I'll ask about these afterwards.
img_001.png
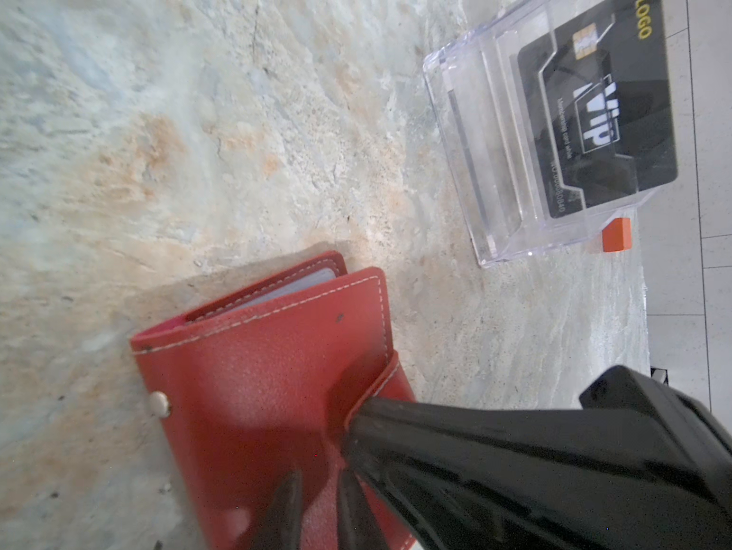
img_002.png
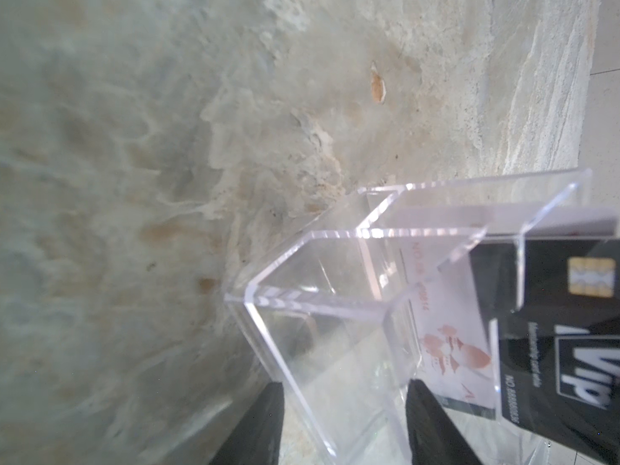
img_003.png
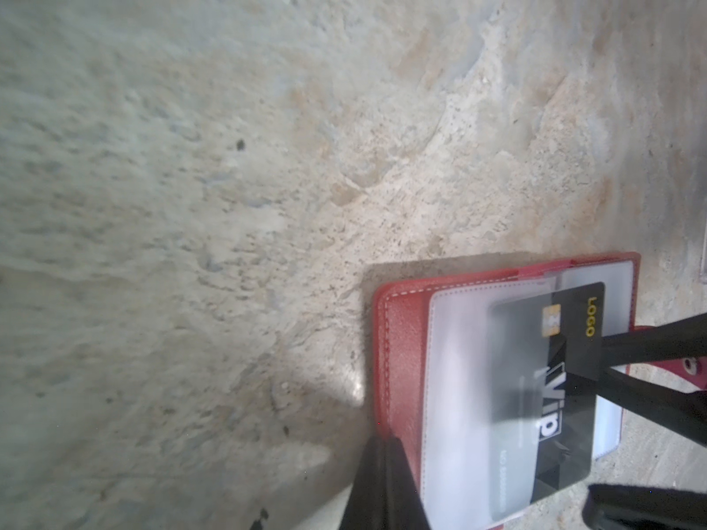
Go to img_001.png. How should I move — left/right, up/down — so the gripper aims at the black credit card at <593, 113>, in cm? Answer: About 14.2 centimeters right and 9.6 centimeters up.
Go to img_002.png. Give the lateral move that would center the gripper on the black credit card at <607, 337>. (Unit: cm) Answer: It's 7.2 centimeters right.
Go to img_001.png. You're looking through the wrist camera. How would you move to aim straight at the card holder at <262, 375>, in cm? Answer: 1.7 centimeters left and 2.4 centimeters up to line up with the card holder at <262, 375>.
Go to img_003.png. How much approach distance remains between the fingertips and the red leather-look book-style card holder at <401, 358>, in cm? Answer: The red leather-look book-style card holder at <401, 358>: 1.0 centimeters.
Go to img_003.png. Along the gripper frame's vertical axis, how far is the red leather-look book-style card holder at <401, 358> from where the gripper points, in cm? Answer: Offset is 2.7 centimeters up.
